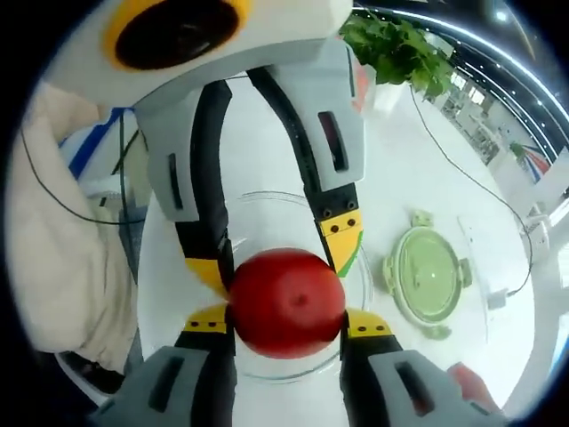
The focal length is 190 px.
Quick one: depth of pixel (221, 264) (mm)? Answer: Pixel (221, 264) sits about 103 mm away.
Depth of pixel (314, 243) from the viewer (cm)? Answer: The depth is 22.8 cm.
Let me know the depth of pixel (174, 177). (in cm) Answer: About 7.4 cm.
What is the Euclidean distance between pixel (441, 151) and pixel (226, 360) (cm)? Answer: I'd say 67.6 cm.
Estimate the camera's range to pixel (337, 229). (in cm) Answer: Around 9.6 cm.
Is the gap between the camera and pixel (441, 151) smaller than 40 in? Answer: Yes
